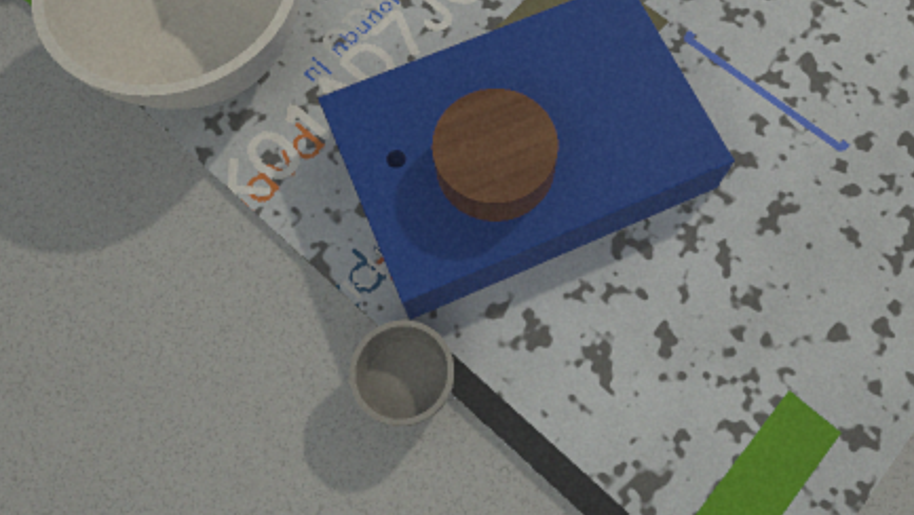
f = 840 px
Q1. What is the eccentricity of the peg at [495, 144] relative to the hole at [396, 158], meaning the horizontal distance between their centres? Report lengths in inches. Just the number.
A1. 1.3

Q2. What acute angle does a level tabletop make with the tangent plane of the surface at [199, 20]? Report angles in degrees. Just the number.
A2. 0

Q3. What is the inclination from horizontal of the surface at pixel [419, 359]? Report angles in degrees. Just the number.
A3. 0

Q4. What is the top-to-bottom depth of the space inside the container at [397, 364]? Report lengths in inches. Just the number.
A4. 0.5

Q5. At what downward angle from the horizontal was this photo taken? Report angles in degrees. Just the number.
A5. 73

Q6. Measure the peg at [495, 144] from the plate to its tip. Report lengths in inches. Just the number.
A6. 0.6

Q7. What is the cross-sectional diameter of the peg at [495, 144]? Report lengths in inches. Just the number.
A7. 1.5

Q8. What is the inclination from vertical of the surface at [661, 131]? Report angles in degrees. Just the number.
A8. 90

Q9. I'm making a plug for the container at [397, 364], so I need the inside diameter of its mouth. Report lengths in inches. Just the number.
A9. 1.1

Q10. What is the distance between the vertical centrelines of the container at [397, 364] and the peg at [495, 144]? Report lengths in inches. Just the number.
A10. 2.8

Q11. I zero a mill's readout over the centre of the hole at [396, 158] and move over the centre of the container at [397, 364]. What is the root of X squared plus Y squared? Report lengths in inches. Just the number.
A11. 2.6

